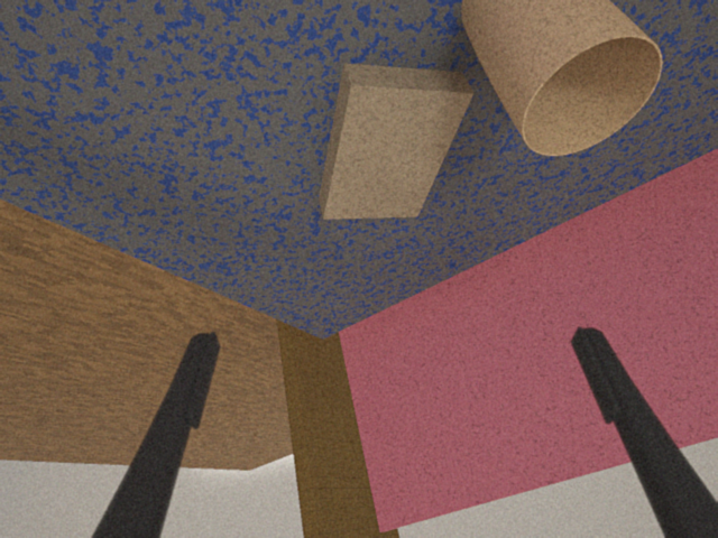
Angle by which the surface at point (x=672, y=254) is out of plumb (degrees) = 0
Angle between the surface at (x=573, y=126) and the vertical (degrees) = 1
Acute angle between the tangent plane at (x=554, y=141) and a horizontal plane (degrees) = 90
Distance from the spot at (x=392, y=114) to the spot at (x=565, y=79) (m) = 0.155
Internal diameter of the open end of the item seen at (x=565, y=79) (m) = 0.095
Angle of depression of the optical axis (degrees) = 33
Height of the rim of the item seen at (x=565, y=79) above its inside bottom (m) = 0.148
